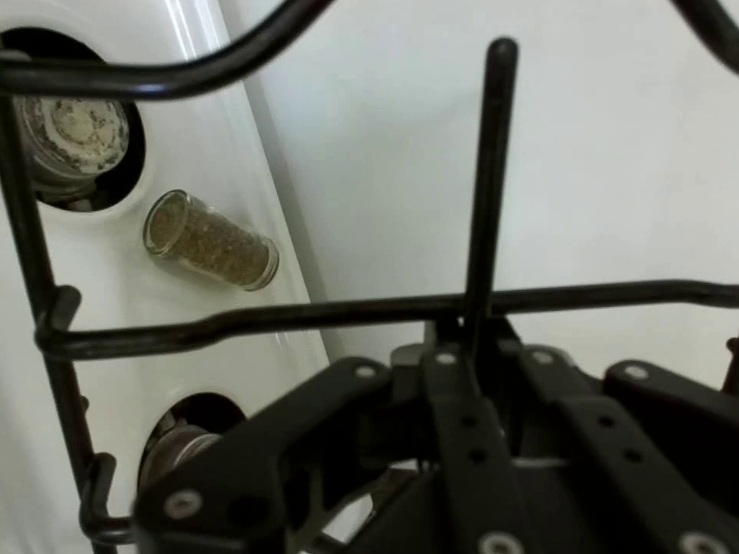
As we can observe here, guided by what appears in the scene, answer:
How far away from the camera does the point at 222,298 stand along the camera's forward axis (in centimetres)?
39.5

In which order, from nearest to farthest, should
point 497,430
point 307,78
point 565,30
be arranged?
point 497,430
point 565,30
point 307,78

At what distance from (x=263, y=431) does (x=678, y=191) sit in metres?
0.348

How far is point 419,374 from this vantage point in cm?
12.4

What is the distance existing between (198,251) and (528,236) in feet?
0.746

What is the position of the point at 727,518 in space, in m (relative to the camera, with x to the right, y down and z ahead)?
(0.048, 0.032, 0.077)

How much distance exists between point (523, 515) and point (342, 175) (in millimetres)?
383

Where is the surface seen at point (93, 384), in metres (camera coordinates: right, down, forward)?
(-0.151, 0.059, 0.305)

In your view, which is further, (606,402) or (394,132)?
(394,132)

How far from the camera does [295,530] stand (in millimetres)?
97

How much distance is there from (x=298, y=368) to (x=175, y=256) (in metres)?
0.158

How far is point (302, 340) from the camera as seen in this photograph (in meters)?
0.461

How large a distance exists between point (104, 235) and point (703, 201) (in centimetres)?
36.4

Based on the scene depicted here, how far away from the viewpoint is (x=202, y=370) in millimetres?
374

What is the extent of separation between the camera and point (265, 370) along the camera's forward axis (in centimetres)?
43.0

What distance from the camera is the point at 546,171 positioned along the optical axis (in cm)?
38.7

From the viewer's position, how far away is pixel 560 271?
0.407 meters

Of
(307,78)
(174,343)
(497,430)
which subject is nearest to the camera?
(497,430)

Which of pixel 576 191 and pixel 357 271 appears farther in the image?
pixel 357 271

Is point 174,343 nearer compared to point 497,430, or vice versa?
point 497,430

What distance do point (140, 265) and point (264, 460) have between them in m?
0.278

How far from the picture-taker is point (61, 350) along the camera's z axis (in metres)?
0.130

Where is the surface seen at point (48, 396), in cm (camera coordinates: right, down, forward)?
(-16.3, 6.1, 28.2)
